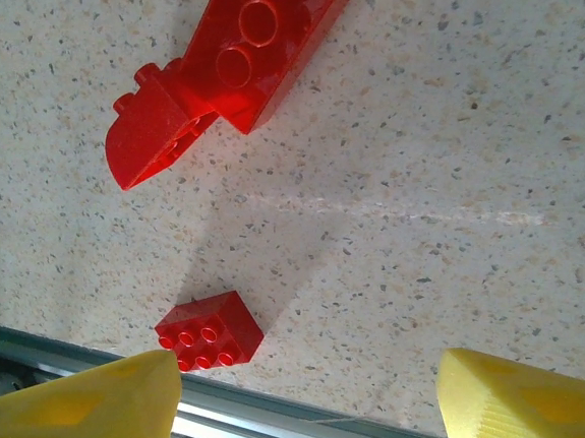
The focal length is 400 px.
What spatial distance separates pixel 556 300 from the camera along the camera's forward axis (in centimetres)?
14.8

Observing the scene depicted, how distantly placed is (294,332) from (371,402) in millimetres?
57

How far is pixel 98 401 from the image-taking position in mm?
68

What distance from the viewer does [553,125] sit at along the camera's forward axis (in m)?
0.122

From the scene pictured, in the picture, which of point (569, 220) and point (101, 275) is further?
point (101, 275)

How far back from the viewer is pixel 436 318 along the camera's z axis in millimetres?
170

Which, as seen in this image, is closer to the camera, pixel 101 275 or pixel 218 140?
pixel 218 140

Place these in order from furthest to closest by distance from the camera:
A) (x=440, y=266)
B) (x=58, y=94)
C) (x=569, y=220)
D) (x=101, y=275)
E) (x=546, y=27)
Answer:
(x=101, y=275), (x=58, y=94), (x=440, y=266), (x=569, y=220), (x=546, y=27)

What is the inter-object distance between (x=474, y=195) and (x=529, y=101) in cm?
3.5

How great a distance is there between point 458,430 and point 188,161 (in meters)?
0.145

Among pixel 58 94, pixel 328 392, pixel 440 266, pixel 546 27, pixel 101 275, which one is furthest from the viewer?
pixel 101 275

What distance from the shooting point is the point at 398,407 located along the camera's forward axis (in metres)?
0.204

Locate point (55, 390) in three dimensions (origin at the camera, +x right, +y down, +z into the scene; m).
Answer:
(-0.042, 0.031, 0.071)

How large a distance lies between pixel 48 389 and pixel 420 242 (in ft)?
0.424

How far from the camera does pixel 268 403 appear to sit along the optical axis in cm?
24.5

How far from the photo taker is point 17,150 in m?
0.216

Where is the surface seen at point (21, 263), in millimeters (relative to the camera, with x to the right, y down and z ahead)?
(-180, 30, 266)

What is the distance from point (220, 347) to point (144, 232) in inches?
2.81

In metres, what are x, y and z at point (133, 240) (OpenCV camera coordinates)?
(-0.085, 0.012, 0.216)

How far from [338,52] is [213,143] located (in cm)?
6.5

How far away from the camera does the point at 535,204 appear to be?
135 millimetres

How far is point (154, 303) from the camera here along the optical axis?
235 millimetres

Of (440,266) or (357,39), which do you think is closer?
(357,39)
